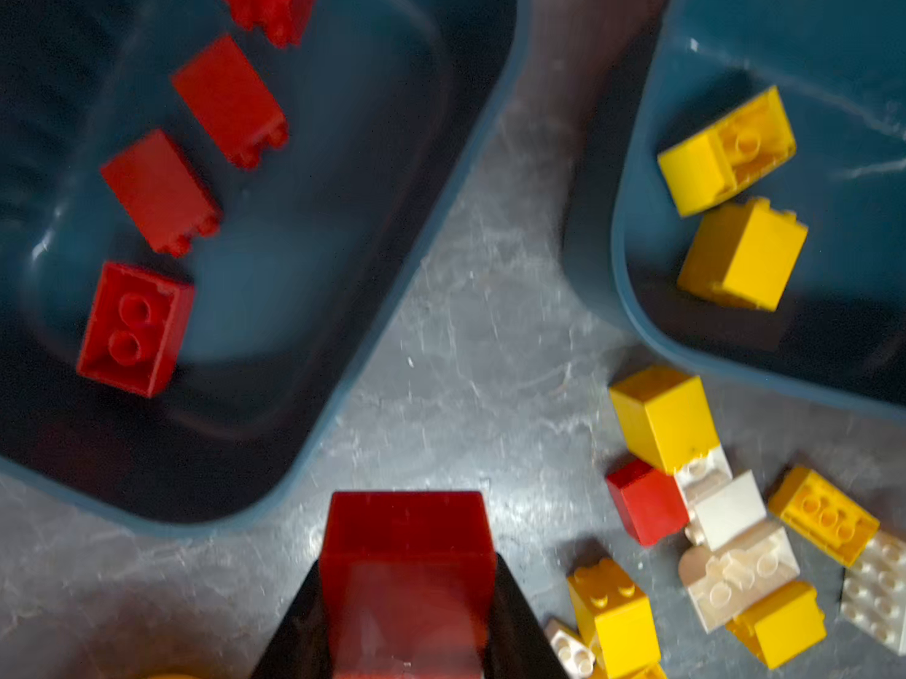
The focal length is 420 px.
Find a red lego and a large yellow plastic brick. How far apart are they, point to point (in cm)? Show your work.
Red lego: pixel (408, 555), depth: about 7.4 cm
Large yellow plastic brick: pixel (809, 504), depth: about 25.2 cm
Offset across the image: about 25.2 cm
Depth offset = 25.2 - 7.4 = 17.8 cm
Total distance = sqrt(offset across the image^2 + depth offset^2) = sqrt(25.2^2 + 17.8^2) = 30.9 cm
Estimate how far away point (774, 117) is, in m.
0.200
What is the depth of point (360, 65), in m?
0.193
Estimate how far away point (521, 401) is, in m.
0.231
